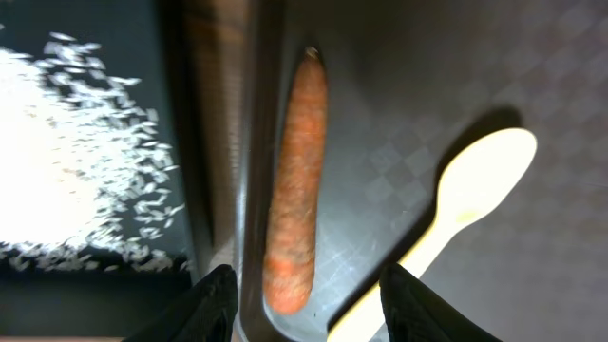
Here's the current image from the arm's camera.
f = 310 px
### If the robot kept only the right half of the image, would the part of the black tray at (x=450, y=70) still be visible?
yes

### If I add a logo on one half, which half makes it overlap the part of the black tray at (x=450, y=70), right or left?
right

